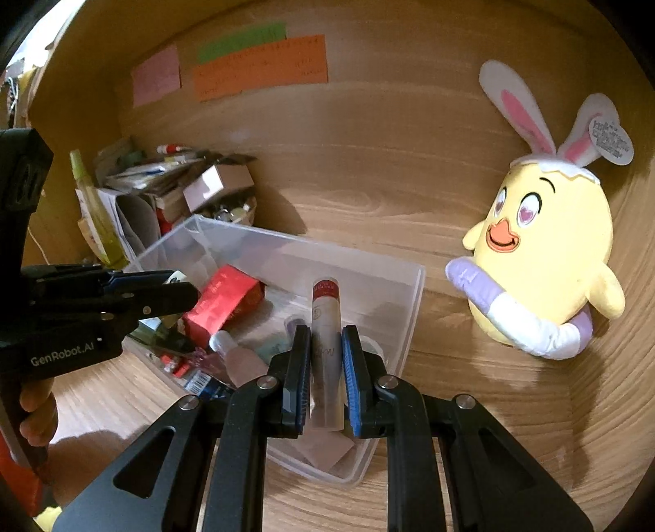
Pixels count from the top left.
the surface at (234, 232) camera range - 25 centimetres
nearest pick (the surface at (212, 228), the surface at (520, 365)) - the surface at (520, 365)
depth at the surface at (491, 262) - 17 centimetres
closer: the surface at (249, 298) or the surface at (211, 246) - the surface at (249, 298)
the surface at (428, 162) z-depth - 25 centimetres
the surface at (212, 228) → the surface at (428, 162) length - 26 centimetres
